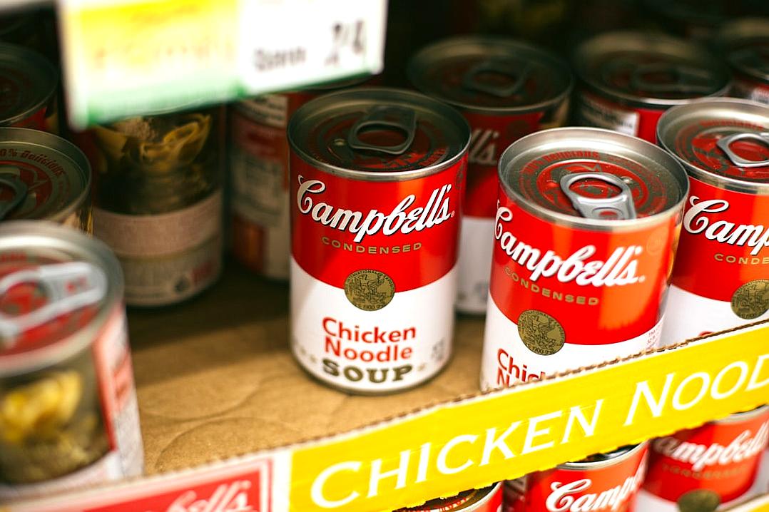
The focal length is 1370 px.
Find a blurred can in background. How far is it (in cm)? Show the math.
Pixel: (496, 122)
Opposite edges: (473, 311), (498, 39)
Apparent size = sqrt((498 - 473)^2 + (311 - 39)^2) = 273 px
Real size: about 11.3 cm
Distance from the camera = focal length * real size / apparent size = 1370 * 11.3 / 273 = 56.7 cm
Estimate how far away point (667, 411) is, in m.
0.501
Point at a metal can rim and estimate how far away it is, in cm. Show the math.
Pixel: (583, 220)
Opposite edges: (498, 171), (688, 190)
Apparent size = sqrt((688 - 498)^2 + (190 - 171)^2) = 191 px
Real size: about 6.6 cm
Distance from the camera = focal length * real size / apparent size = 1370 * 6.6 / 191 = 47.3 cm
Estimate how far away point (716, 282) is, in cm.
51.1
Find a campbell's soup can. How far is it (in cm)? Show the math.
Pixel: (376, 235)
Opposite edges: (369, 392), (381, 90)
Apparent size = sqrt((381 - 369)^2 + (392 - 90)^2) = 302 px
Real size: about 11.3 cm
Distance from the camera = focal length * real size / apparent size = 1370 * 11.3 / 302 = 51.3 cm
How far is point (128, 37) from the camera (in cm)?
39.8
